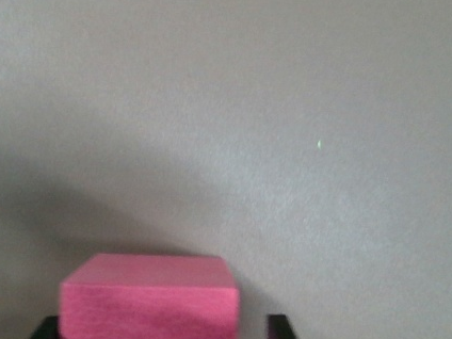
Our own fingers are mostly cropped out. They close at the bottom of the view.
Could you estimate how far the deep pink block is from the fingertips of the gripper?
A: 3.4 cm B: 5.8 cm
A
